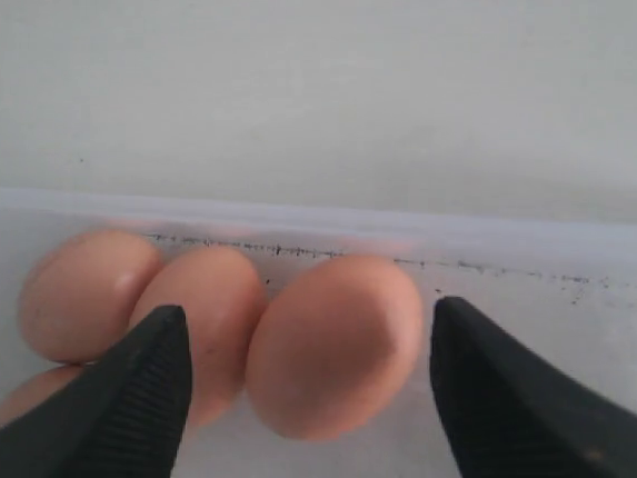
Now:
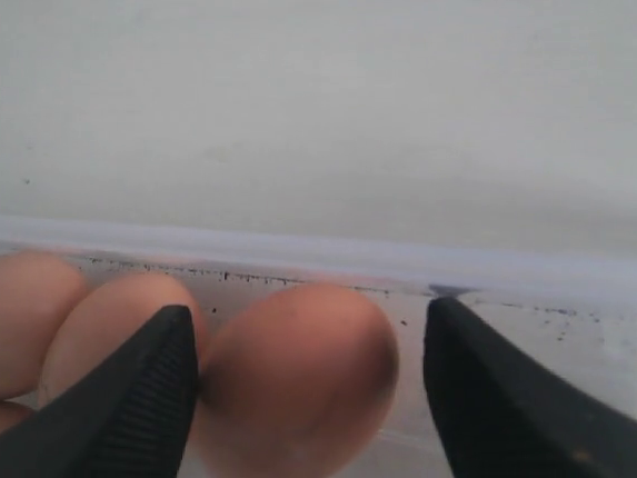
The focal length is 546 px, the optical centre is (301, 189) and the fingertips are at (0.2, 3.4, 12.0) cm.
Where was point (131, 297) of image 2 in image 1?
[195, 271]
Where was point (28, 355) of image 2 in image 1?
[109, 322]
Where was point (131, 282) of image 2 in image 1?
[196, 257]
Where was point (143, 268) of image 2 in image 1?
[204, 244]
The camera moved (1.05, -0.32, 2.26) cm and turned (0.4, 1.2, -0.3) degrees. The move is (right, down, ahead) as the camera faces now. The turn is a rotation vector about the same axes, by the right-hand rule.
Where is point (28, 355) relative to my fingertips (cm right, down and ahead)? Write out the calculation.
Match in image 1: (109, 322)
Lens distortion: small
Without the rotation = (109, 322) rotated by (-0.4, -1.2, 0.3) degrees = (95, 326)
Parallax in x = 95 - 28 = 67 px
Pixels from centre = 95 - 301 = -206 px
Depth = (focal length × move right - pixels from centre × move ahead) / parallax = (546 × 1.05 - (-206) × 2.26) / 67 = (573.3 - (-465.56)) / 67 = 1038.86 / 67 = 15.5 cm
Right of the camera = (x - centre x) × depth / focal length = (28 - 301) × 15.5 / 546 = -7.8 cm
Down from the camera = (y - centre y) × depth / focal length = (355 - 189) × 15.5 / 546 = 4.7 cm
From the fingertips = (right, down, depth) - fingertips = (-7.8, 4.7, 15.5) - (0.2, 3.4, 12.0) = (-8.0, 1.3, 3.5) cm
Between the fingers? no
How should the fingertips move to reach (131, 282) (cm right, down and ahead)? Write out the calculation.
Match in image 1: (196, 257)
Lens distortion: small
Without the rotation = (196, 257) rotated by (-0.4, -1.2, 0.3) degrees = (184, 261)
Parallax in x = 184 - 131 = 53 px
Pixels from centre = 184 - 301 = -117 px
Depth = (focal length × move right - pixels from centre × move ahead) / parallax = (546 × 1.05 - (-117) × 2.26) / 53 = (573.3 - (-264.42)) / 53 = 837.72 / 53 = 15.8 cm
Right of the camera = (x - centre x) × depth / focal length = (131 - 301) × 15.8 / 546 = -4.9 cm
Down from the camera = (y - centre y) × depth / focal length = (282 - 189) × 15.8 / 546 = 2.7 cm
From the fingertips = (right, down, depth) - fingertips = (-4.9, 2.7, 15.8) - (0.2, 3.4, 12.0) = (-5.1, -0.7, 3.8) cm
Between the fingers? no
